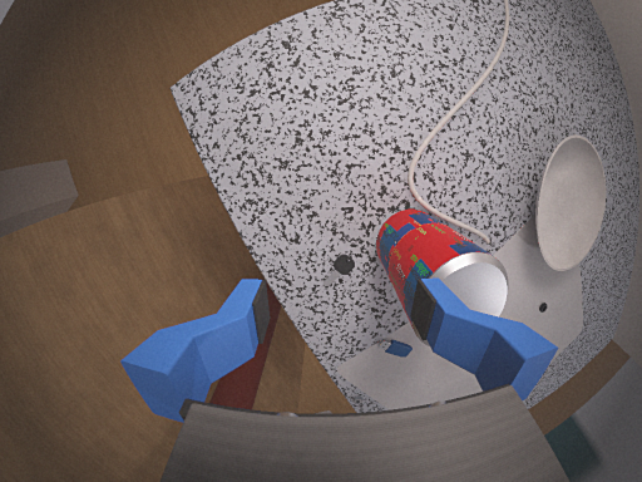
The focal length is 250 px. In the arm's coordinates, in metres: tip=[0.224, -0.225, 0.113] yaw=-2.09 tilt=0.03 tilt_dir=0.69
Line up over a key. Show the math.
Key: at (340, 269)
Going straight down, the gripper lands at: (334, 224)
Gap right in the image: about 0.006 m
Gap up in the image: about -0.044 m
Image right, in the arm's axes = (cos(yaw), sin(yaw)) = (cos(-2.09), sin(-2.09)) = (-0.496, -0.868)
Image up, in the arm's axes = (-sin(yaw), cos(yaw)) = (0.868, -0.496)
Move = gap right * image right + gap up * image up = 0.006 * (-0.496, -0.868) + (-0.044) * (0.868, -0.496) = (-0.041, 0.017) m
Target = tip + move = (0.224, -0.225) + (-0.041, 0.017) = (0.183, -0.208) m
Length of the move = sqrt((-0.041)^2 + 0.017^2) = 0.044 m
Lined up already (within 0.02 m)? 0.044 >= 0.02, so no
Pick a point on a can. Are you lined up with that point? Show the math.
Can: at (439, 257)
Going straight down, the gripper lands at: (334, 224)
Gap right in the image: about 0.054 m
Gap up in the image: about 0.011 m (measured parallel to the ground, though from here the point appears below the landing spot)
Image right, in the arm's axes = (cos(yaw), sin(yaw)) = (cos(-2.09), sin(-2.09)) = (-0.496, -0.868)
Image up, in the arm's axes = (-sin(yaw), cos(yaw)) = (0.868, -0.496)
Move = gap right * image right + gap up * image up = 0.054 * (-0.496, -0.868) + 0.011 * (0.868, -0.496) = (-0.017, -0.052) m
Target = tip + move = (0.224, -0.225) + (-0.017, -0.052) = (0.207, -0.277) m
Length of the move = sqrt((-0.017)^2 + (-0.052)^2) = 0.055 m
Lined up (within 0.02 m)? 0.055 >= 0.02, so no
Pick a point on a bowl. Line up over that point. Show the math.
Bowl: at (569, 202)
Going straight down, the gripper lands at: (334, 224)
Gap right in the image: about 0.314 m
Gap up in the image: about 0.041 m
Image right, in the arm's axes = (cos(yaw), sin(yaw)) = (cos(-2.09), sin(-2.09)) = (-0.496, -0.868)
Image up, in the arm's axes = (-sin(yaw), cos(yaw)) = (0.868, -0.496)
Move = gap right * image right + gap up * image up = 0.314 * (-0.496, -0.868) + 0.041 * (0.868, -0.496) = (-0.120, -0.293) m
Target = tip + move = (0.224, -0.225) + (-0.120, -0.293) = (0.104, -0.518) m
Length of the move = sqrt((-0.120)^2 + (-0.293)^2) = 0.317 m
Lined up already (within 0.02 m)? 0.317 >= 0.02, so no
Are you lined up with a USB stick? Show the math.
USB stick: at (395, 348)
Going straight down, the gripper lands at: (334, 224)
Gap right in the image: about 0.076 m
Gap up in the image: about -0.148 m
Image right, in the arm's axes = (cos(yaw), sin(yaw)) = (cos(-2.09), sin(-2.09)) = (-0.496, -0.868)
Image up, in the arm's axes = (-sin(yaw), cos(yaw)) = (0.868, -0.496)
Move = gap right * image right + gap up * image up = 0.076 * (-0.496, -0.868) + (-0.148) * (0.868, -0.496) = (-0.166, 0.007) m
Target = tip + move = (0.224, -0.225) + (-0.166, 0.007) = (0.058, -0.218) m
Length of the move = sqrt((-0.166)^2 + 0.007^2) = 0.166 m
Lined up (within 0.02 m)? 0.166 >= 0.02, so no
